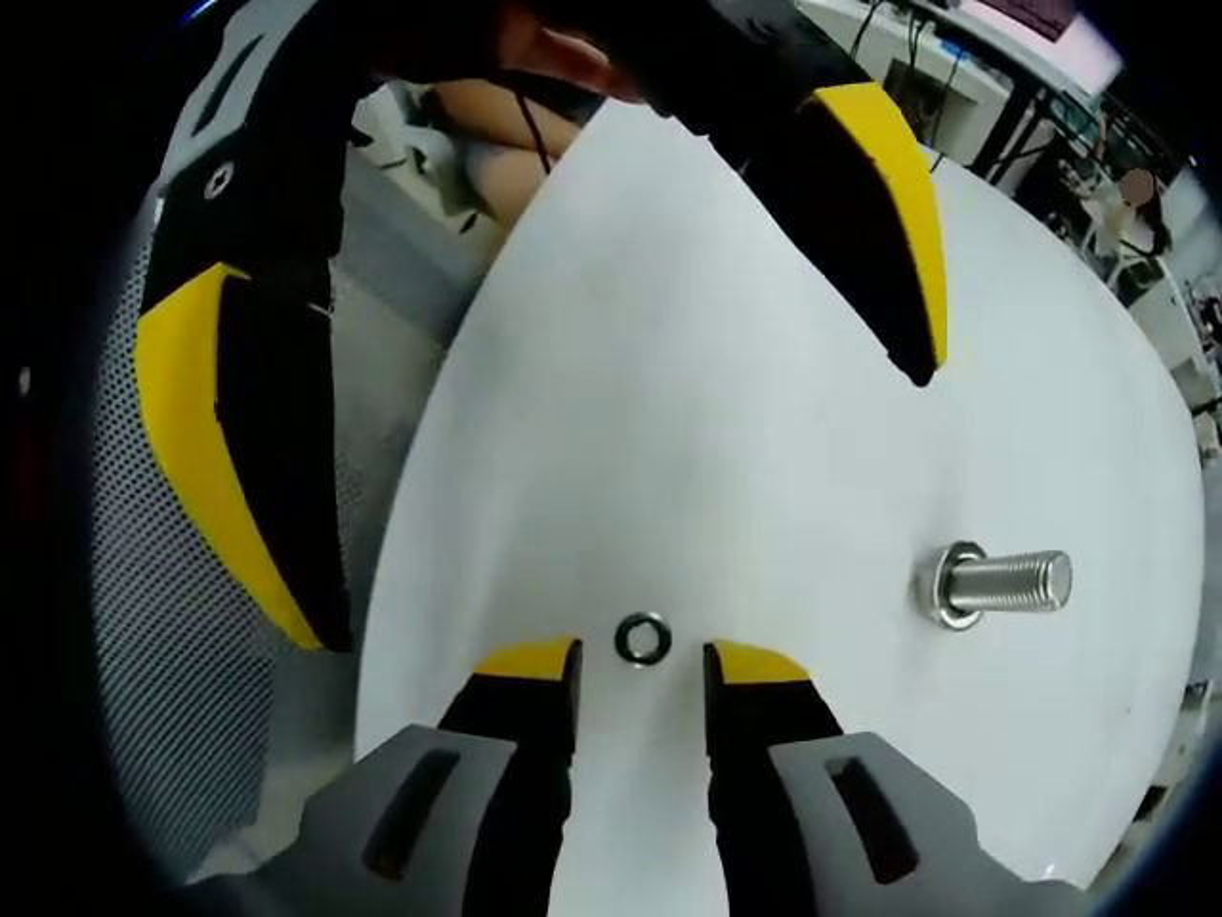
Q1. What's the minimum gripper opening that fits around the small washer at (x=642, y=619) (mm)? Just the number.
A1. 19

Q2. How far off is the small washer at (x=642, y=619) from whoever took this picture (mm)? Just the number.
A2. 130

